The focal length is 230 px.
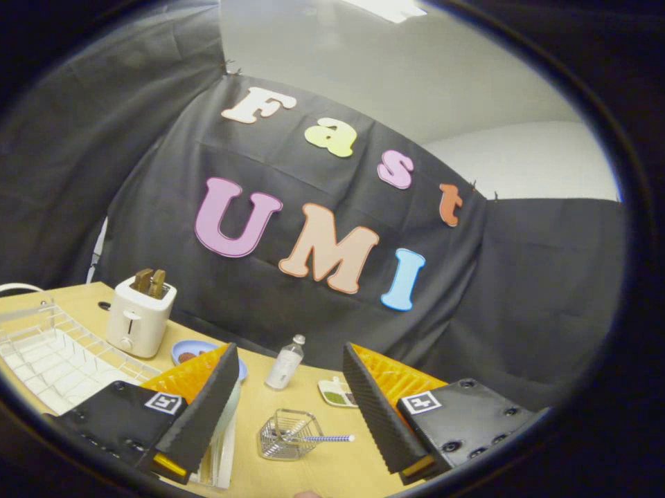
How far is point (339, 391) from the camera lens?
0.563 metres

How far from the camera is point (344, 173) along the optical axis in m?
0.940

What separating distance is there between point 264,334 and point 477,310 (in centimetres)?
103.2

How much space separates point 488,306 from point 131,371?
1372 millimetres

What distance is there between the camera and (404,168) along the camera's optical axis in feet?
3.452

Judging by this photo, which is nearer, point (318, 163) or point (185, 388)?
point (185, 388)

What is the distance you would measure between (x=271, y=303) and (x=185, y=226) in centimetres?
47.2

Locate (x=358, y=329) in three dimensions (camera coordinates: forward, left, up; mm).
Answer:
(883, -117, -379)

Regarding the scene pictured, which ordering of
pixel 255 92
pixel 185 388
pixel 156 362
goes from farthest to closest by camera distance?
pixel 255 92
pixel 156 362
pixel 185 388

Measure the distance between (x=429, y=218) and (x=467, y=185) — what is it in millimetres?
493

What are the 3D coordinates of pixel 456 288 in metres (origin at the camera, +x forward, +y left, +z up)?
(1.069, -0.670, -0.226)

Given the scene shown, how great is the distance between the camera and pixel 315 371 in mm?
682

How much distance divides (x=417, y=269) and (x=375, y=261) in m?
0.227

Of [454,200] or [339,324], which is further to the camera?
[454,200]

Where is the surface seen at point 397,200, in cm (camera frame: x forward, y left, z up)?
(101.7, -31.3, 26.2)

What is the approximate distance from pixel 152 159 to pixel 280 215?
0.660 m

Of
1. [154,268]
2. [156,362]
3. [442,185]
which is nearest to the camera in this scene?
[156,362]

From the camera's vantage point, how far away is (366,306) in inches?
35.58

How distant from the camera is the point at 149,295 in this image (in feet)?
1.226

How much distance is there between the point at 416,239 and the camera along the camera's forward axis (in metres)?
1.030

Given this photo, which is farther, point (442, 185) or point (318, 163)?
point (442, 185)

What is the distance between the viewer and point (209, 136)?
29.66 inches

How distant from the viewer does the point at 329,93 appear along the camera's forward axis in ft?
4.977
